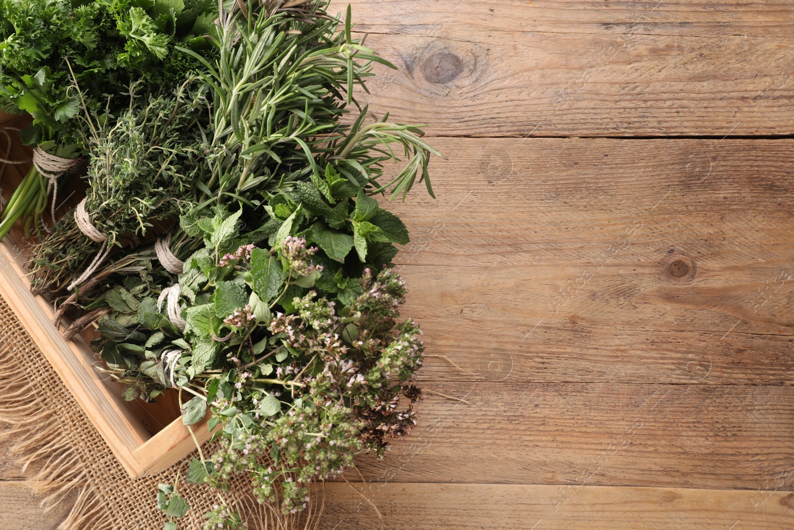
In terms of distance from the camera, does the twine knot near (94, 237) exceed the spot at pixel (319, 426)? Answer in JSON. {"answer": true}
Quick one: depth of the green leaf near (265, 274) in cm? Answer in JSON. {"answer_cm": 43.5}
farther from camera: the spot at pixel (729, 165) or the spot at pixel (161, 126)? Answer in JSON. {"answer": "spot at pixel (729, 165)"}
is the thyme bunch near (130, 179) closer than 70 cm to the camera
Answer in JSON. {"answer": true}
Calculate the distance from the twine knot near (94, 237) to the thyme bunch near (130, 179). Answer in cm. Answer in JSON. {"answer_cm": 6.6}
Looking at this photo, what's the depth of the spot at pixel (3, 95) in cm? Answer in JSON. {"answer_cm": 47.5}
